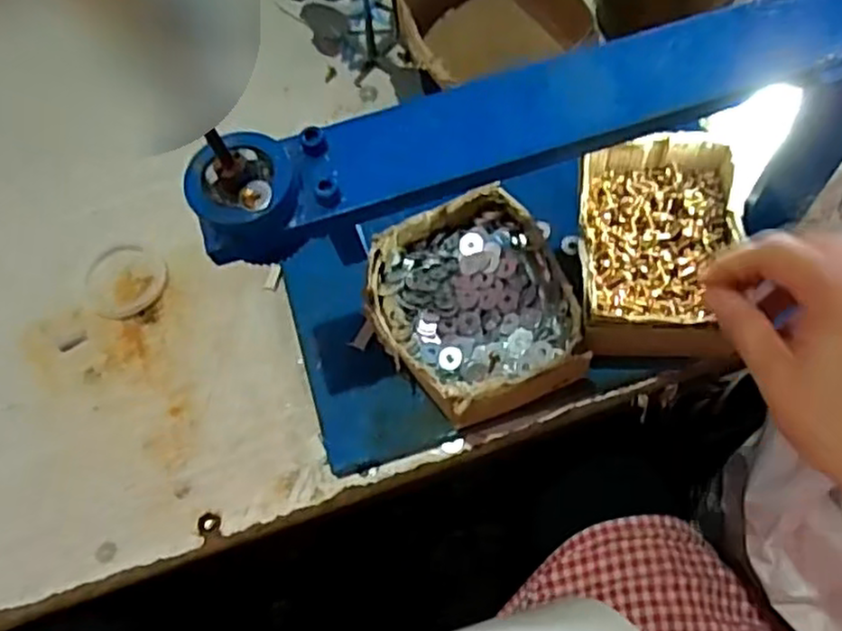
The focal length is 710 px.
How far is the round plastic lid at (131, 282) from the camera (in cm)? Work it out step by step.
Opposite edges: (84, 281), (168, 281)
Actual span ≈ 6.0 cm
Span in the image = 168 - 84 = 84 px
Distance from the camera = focal length · actual span / span in the image = 710 · 6.0 / 84 = 50.7 cm
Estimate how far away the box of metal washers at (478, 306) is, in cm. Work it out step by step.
Opposite edges: (427, 210), (518, 409)
Actual span ≈ 14.0 cm
Span in the image = √((518 - 427)² + (409 - 210)²) = 219 px
Distance from the camera = focal length · actual span / span in the image = 710 · 14.0 / 219 = 45.4 cm
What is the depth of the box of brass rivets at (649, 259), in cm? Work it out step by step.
Opposite edges: (659, 134), (659, 358)
Actual span ≈ 14.4 cm
Span in the image = 358 - 134 = 224 px
Distance from the camera = focal length · actual span / span in the image = 710 · 14.4 / 224 = 45.6 cm
